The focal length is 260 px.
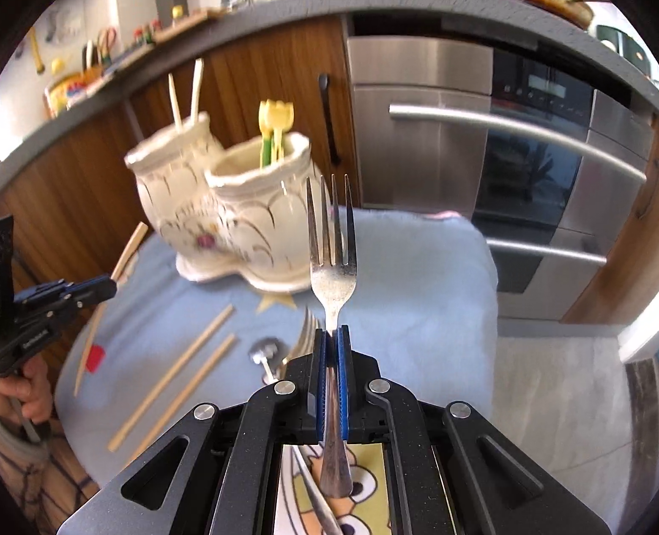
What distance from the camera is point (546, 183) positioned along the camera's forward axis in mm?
307

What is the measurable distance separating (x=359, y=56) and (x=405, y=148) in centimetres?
15.8

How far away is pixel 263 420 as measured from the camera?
0.198 feet

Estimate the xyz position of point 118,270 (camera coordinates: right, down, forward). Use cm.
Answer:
(-19.0, 0.1, 17.8)

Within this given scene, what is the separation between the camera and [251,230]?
0.166 m

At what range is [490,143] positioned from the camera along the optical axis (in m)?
0.303

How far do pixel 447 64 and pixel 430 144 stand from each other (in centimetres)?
13.1

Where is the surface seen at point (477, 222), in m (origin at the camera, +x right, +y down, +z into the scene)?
(0.268, -0.083, 0.414)

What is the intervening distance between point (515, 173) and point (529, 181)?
0.031m

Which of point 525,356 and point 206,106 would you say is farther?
point 525,356

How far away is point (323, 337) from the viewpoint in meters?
0.109

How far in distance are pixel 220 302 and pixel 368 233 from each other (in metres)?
0.163

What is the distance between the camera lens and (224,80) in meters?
0.319

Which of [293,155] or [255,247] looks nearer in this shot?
[293,155]

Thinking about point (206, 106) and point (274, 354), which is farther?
point (206, 106)

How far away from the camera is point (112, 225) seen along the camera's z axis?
1.303 ft

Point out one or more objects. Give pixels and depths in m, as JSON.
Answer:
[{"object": "holder", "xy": [231, 213], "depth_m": 0.163}, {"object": "silver fork", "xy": [334, 282], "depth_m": 0.131}, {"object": "steel oven", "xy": [523, 171], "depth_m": 0.312}]

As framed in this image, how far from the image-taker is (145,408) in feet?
0.519
